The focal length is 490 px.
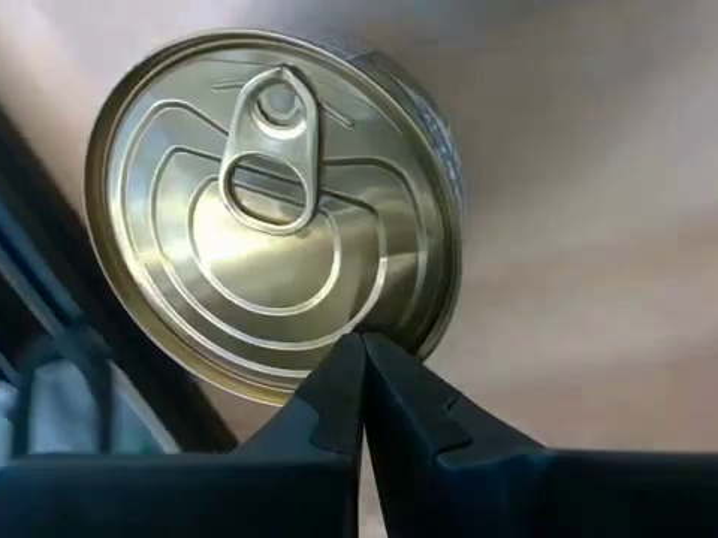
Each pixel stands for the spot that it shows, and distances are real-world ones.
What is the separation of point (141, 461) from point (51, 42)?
0.455ft

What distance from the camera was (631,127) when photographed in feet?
0.338

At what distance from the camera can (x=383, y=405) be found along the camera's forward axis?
82mm

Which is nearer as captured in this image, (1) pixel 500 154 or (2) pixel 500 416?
(1) pixel 500 154

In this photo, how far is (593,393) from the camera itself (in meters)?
0.135

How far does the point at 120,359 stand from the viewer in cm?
15.9

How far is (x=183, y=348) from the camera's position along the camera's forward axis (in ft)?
0.421

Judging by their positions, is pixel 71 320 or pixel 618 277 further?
pixel 71 320

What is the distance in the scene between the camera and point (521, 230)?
0.119 m

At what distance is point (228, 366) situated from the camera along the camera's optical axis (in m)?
0.127

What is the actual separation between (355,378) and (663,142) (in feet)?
0.260

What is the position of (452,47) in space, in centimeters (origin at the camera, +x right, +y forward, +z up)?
(2.0, 10.4, 4.7)

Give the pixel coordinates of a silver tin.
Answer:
(275, 211)

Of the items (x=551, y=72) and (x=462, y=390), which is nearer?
(x=551, y=72)

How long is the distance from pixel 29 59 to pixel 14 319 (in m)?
0.093

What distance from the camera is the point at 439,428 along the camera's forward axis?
2.56 inches

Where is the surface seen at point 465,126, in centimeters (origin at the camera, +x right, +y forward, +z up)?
(2.4, 11.1, 3.2)

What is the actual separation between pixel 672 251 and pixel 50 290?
0.175 metres
